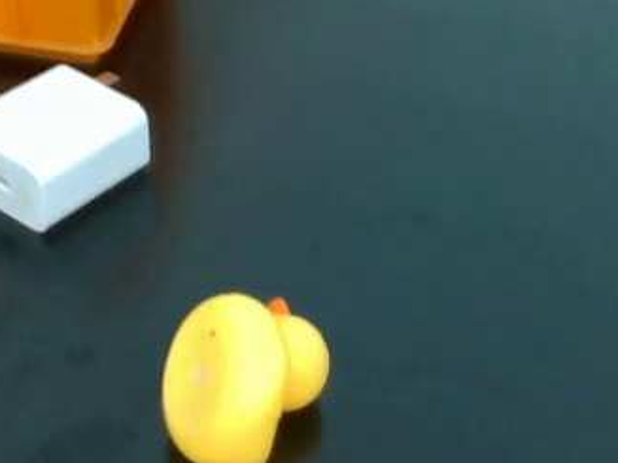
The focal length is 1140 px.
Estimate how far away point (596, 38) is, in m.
0.562
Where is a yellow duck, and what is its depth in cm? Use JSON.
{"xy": [244, 380], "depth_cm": 32.7}
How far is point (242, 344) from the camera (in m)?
0.332
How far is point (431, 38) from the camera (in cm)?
54.5
